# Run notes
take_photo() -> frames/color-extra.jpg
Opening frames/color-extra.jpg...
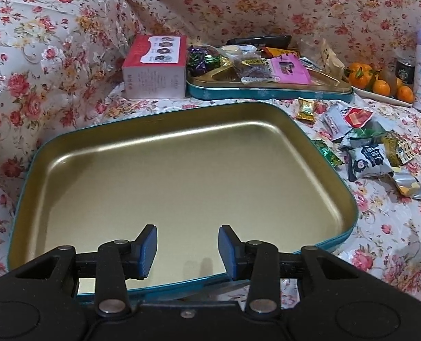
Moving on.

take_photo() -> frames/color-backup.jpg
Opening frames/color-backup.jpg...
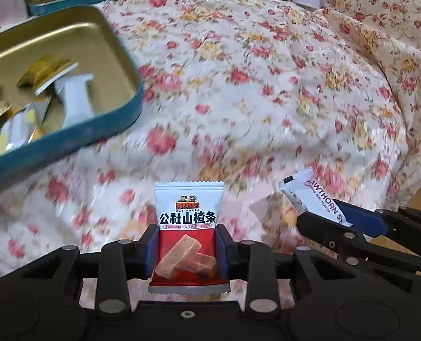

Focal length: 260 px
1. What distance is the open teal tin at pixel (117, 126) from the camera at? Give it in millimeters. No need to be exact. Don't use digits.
two hundred three millimetres
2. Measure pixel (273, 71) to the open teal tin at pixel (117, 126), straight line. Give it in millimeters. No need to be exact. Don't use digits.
two hundred three millimetres
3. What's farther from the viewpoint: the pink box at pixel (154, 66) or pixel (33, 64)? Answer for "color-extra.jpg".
the pink box at pixel (154, 66)
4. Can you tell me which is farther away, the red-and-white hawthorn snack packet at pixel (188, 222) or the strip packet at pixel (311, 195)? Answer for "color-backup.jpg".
the strip packet
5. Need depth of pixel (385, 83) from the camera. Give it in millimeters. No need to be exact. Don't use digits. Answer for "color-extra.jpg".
four hundred fourteen millimetres
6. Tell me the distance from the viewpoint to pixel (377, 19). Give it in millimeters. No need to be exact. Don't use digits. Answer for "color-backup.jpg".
three hundred forty-eight millimetres
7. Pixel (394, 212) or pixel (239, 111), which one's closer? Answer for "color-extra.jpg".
pixel (394, 212)
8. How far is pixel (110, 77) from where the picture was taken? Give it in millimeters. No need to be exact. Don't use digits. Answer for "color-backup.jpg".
two hundred forty-three millimetres
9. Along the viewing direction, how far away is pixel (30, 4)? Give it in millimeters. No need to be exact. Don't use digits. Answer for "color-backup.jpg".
two hundred sixty-three millimetres
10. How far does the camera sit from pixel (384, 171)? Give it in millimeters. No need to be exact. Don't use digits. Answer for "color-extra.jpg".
two hundred fifty-eight millimetres
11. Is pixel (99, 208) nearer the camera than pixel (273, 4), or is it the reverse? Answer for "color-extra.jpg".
pixel (99, 208)
